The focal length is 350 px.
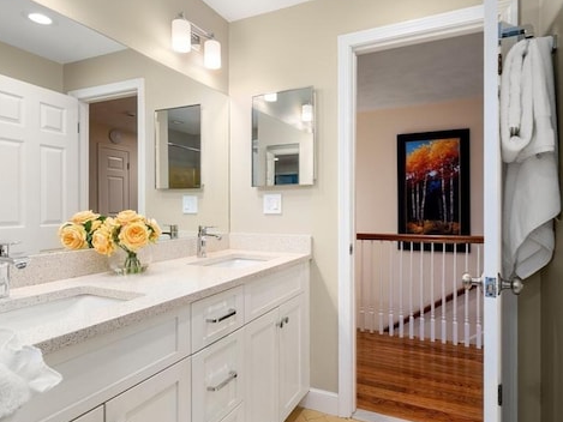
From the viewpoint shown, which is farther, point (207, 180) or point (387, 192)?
point (387, 192)

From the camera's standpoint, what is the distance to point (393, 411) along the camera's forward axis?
6.66ft

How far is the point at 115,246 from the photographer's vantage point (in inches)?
57.5

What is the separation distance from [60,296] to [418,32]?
6.46ft

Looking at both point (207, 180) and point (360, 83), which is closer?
point (207, 180)

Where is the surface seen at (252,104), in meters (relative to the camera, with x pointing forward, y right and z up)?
(2.25, -0.18, 0.67)

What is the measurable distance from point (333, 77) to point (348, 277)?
3.76 feet

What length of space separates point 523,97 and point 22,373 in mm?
1596

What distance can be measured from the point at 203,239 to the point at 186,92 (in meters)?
0.84

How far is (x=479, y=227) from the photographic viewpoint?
3.82 metres

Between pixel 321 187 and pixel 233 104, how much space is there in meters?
0.83

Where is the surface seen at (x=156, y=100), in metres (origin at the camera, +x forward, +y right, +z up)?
(1.87, -0.64, 0.58)

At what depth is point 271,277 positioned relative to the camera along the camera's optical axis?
1.70m

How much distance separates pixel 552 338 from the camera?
1381mm

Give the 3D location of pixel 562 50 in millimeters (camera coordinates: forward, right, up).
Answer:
(1244, 1035, 590)

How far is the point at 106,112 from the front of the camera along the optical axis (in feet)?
5.23

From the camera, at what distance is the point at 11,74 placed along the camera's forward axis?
50.3 inches

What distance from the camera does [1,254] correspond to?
1.13 meters

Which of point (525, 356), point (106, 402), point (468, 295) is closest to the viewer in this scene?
point (106, 402)

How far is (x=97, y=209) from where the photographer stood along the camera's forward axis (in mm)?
1535

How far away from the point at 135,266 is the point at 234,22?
5.56 ft

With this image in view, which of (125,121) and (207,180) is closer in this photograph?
(125,121)

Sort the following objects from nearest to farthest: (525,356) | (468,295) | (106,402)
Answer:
(106,402) → (525,356) → (468,295)
